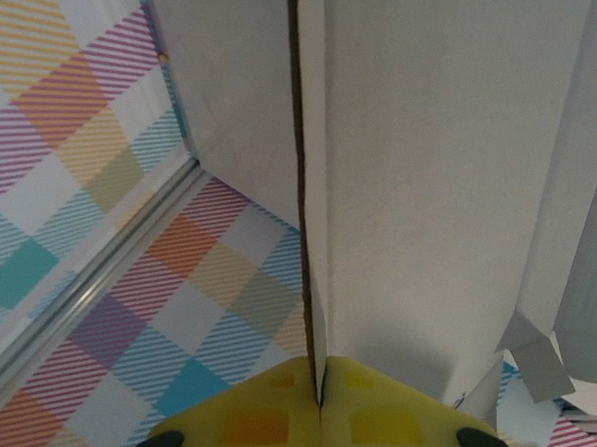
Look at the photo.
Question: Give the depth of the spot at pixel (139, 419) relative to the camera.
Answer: 64.9cm

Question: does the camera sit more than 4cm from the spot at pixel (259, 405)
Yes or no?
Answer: yes

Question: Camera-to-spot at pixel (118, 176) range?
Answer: 64.7cm

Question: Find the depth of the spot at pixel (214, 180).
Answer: 81.8cm

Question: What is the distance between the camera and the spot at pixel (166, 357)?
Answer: 68.6cm

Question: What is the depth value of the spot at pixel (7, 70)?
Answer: 41.2cm

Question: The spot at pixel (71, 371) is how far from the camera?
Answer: 67.0cm

